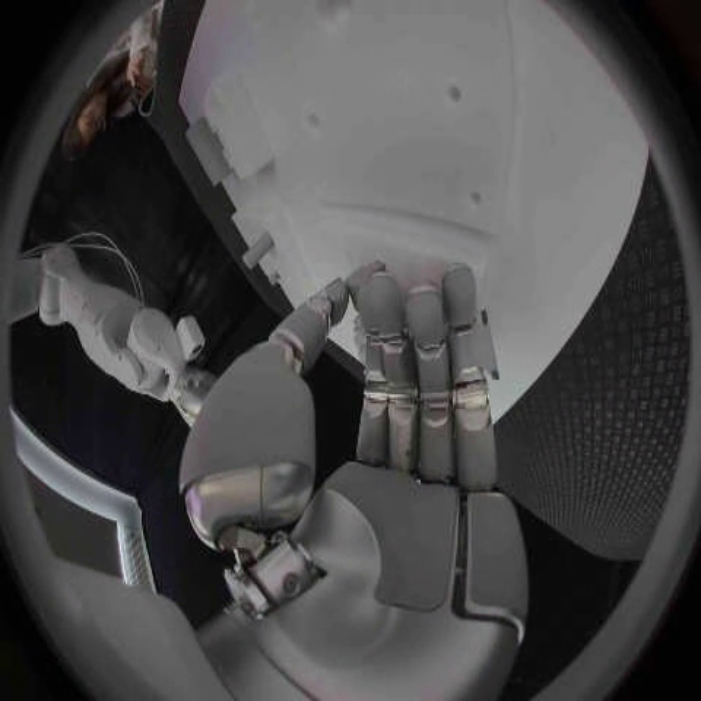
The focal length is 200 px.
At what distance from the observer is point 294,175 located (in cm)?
11.9

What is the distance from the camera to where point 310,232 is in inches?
6.28

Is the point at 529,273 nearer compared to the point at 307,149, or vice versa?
the point at 529,273

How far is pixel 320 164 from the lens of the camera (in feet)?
0.313

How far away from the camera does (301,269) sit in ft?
0.718

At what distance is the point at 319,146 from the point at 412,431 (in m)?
0.131

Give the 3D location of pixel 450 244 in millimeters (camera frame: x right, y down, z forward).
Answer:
(46, -42, 84)

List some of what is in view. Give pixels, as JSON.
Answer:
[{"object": "board", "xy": [484, 148]}]

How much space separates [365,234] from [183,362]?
12.37 inches

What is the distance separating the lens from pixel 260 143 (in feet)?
0.351

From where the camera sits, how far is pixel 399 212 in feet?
0.303

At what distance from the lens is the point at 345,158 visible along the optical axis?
82 mm

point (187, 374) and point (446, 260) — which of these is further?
point (187, 374)

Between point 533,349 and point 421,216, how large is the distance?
0.279ft

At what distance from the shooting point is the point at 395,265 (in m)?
0.112

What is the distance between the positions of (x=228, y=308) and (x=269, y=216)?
3.931 feet

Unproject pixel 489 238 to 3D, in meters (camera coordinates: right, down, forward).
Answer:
(0.058, -0.039, 0.069)

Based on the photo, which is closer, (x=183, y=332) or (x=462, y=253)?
(x=462, y=253)
